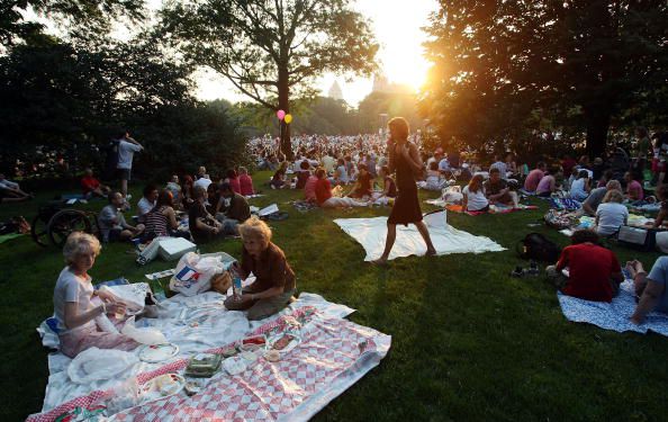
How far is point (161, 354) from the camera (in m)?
3.706
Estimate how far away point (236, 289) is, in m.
4.676
